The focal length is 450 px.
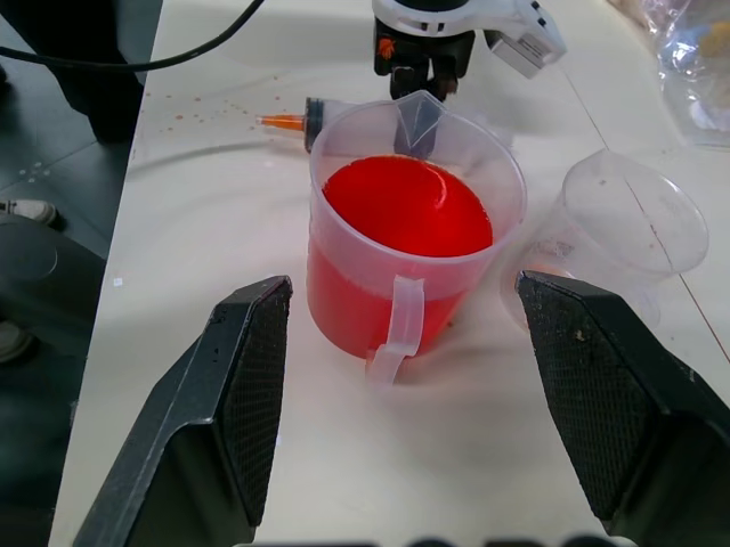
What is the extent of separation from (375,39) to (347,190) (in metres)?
0.118

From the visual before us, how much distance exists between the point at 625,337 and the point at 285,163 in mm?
277

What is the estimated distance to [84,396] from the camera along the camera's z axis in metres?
0.219

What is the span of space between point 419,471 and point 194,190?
217mm

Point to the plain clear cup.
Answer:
(617,231)

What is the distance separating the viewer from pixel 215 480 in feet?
0.204

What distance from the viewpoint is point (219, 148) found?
31.4 centimetres

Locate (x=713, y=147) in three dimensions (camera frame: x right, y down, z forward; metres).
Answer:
(0.327, -0.115, 0.416)

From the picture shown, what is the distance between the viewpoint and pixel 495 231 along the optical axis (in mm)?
205

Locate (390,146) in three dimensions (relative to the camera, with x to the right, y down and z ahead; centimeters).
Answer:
(1.4, -6.1, 22.2)

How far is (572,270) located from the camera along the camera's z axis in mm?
239

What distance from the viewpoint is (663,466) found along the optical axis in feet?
0.198

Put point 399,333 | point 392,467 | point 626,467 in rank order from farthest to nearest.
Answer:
1. point 392,467
2. point 399,333
3. point 626,467

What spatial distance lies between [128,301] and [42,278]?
0.195 meters

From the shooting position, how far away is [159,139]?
1.021 feet

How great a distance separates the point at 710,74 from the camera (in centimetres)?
45.4

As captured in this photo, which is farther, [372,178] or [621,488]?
[372,178]
